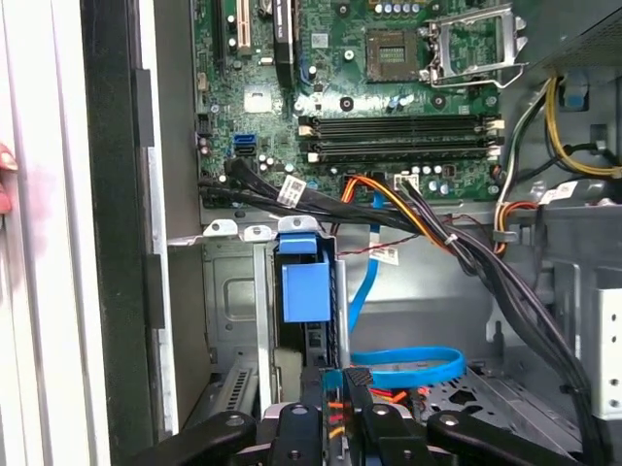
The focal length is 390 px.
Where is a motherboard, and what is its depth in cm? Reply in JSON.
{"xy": [314, 89], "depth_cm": 30.9}
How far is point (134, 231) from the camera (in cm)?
15.4
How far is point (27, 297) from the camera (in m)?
0.327
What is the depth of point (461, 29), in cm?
30.9
